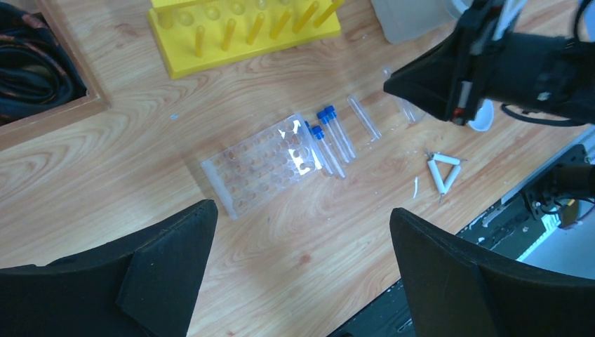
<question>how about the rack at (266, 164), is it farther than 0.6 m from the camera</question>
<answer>Nope</answer>
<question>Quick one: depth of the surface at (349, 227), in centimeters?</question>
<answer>43.6 cm</answer>
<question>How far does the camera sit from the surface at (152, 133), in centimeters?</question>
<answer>34.7 cm</answer>
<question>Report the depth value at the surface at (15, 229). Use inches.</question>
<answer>12.0 in</answer>
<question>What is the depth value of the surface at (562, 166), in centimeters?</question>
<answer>57.4 cm</answer>
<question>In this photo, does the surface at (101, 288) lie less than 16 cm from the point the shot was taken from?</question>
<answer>Yep</answer>
